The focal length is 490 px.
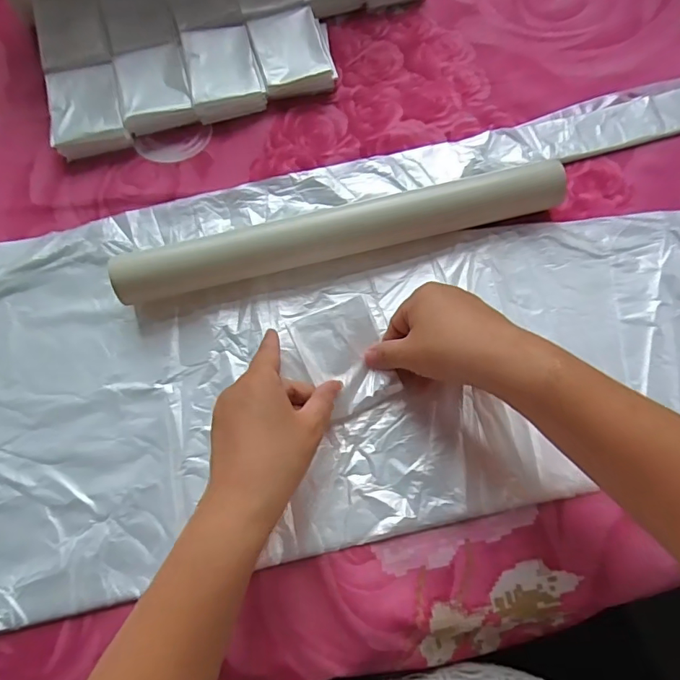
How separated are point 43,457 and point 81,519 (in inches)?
2.30

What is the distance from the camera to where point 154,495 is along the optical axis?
351 mm

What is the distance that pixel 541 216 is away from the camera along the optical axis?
1.369 ft

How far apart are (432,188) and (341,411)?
0.650 ft

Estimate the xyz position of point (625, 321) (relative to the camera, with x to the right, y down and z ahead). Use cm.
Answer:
(21.6, -1.4, 37.1)

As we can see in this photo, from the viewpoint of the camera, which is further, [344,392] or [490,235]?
[490,235]

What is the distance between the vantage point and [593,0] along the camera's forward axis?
0.49 m

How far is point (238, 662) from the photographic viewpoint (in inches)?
12.58

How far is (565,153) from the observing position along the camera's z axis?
42.3 cm

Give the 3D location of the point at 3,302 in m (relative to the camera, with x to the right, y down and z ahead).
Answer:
(-0.276, -0.031, 0.403)

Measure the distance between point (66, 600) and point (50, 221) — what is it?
0.31 meters

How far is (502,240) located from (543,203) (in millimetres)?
41

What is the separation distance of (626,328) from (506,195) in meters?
0.14

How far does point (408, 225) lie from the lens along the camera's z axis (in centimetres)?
40.2

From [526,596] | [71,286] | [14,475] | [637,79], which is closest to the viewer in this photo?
[526,596]

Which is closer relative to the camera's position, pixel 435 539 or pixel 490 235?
pixel 435 539

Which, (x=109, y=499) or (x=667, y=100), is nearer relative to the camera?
(x=109, y=499)

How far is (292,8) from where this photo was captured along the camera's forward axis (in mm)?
469

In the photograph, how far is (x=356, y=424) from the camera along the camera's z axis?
0.36m

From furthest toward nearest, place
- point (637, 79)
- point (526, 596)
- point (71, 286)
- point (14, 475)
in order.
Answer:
point (637, 79)
point (71, 286)
point (14, 475)
point (526, 596)

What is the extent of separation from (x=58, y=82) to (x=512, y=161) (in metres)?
0.41

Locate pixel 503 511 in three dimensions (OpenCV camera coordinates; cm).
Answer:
(11.2, 11.7, 33.5)

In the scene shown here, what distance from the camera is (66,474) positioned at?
1.179 feet
